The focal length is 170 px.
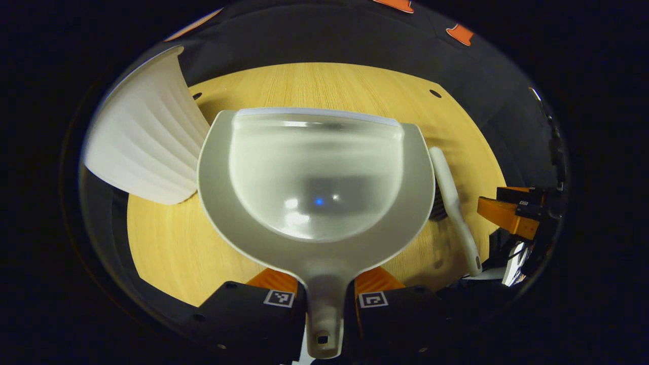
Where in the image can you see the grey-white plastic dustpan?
(315, 177)

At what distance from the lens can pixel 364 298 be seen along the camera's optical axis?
63 mm

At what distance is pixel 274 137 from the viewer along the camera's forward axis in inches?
6.05

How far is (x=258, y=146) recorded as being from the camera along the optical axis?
153 millimetres

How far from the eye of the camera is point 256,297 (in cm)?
5.9

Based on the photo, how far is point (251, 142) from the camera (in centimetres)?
15.2

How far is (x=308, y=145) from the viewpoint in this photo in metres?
0.16

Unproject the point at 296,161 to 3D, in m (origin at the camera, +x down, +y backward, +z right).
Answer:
(-0.028, -0.157, -0.027)

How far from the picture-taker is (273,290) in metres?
0.07

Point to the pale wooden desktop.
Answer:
(167, 253)

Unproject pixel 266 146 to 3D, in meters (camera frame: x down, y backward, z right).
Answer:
(-0.046, -0.154, -0.059)

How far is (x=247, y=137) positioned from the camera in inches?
5.95

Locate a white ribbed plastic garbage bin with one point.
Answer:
(144, 146)
